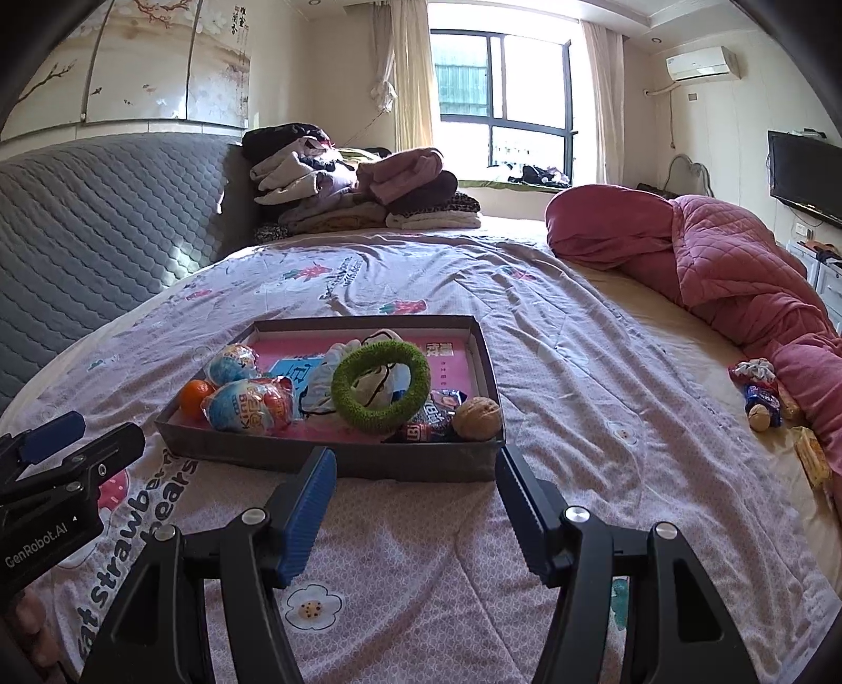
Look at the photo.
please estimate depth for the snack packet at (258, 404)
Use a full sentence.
The depth at the snack packet at (258, 404) is 22.2 cm.

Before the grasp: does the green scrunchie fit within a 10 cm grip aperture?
Yes.

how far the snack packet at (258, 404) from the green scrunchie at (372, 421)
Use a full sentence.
A string stretched from the snack packet at (258, 404) to the green scrunchie at (372, 421) would measure 9.1 cm.

